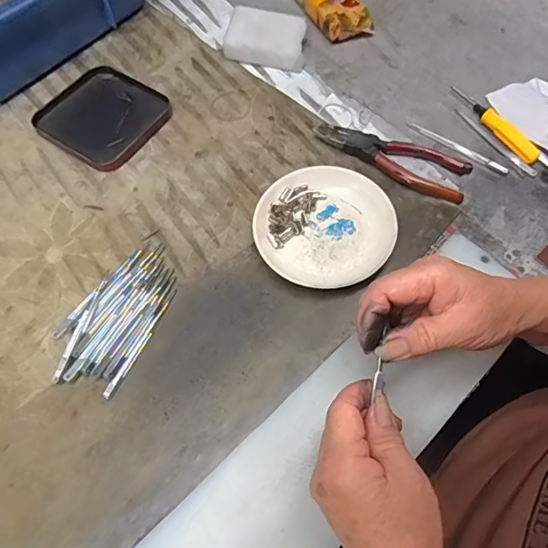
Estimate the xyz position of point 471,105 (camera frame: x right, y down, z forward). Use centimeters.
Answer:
(20.3, -17.2, 46.4)

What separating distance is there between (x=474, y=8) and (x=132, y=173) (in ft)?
1.43

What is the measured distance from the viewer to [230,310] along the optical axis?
1.236 feet

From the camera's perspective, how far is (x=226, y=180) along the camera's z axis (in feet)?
1.43

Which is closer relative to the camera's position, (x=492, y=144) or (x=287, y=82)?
(x=492, y=144)

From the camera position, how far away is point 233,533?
0.956ft

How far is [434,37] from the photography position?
1.692 feet

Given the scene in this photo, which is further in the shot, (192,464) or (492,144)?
(492,144)

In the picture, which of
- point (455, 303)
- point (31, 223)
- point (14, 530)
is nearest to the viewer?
point (455, 303)

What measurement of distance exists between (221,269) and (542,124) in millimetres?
351

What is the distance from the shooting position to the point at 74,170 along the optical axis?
1.460 feet

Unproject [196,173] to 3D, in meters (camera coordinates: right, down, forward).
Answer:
(-0.072, -0.093, 0.441)

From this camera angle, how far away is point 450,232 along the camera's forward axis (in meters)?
0.40

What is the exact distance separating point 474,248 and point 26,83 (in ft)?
1.51

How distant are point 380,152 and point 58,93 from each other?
32.7 cm

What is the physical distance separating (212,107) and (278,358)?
0.27 metres

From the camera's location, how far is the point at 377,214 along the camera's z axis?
0.40 m

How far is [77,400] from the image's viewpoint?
0.35 metres

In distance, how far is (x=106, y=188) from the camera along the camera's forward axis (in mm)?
436

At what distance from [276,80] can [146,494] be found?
0.41 metres

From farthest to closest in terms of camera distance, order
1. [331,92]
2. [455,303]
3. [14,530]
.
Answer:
[331,92], [14,530], [455,303]

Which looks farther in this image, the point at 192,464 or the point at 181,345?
the point at 181,345

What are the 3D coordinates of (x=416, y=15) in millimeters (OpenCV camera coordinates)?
(166, -298, 535)
